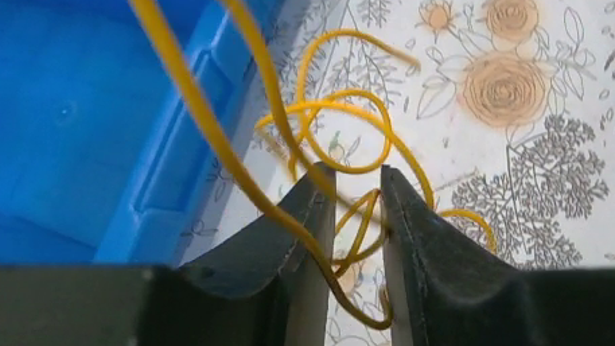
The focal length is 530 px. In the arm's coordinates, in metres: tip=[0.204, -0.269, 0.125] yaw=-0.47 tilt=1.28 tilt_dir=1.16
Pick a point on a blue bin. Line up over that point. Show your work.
Blue bin: at (78, 159)
Where the gripper would land: (402, 239)
Gap right in the image ≈ -0.180 m
Gap up in the image ≈ 0.047 m
Image right, in the arm's axes = (cos(yaw), sin(yaw)) = (cos(-0.47), sin(-0.47)) = (0.892, -0.453)
Image up, in the arm's axes = (-sin(yaw), cos(yaw)) = (0.453, 0.892)
Move = gap right × image right + gap up × image up = -0.180 × (0.892, -0.453) + 0.047 × (0.453, 0.892) = (-0.139, 0.123) m
Goal = tip + move = (0.204, -0.269) + (-0.139, 0.123) = (0.065, -0.146) m
Distance to move = √((-0.139)² + 0.123²) = 0.186 m
Lined up to begin with (within 0.02 m)? 0.186 ≥ 0.02, so no
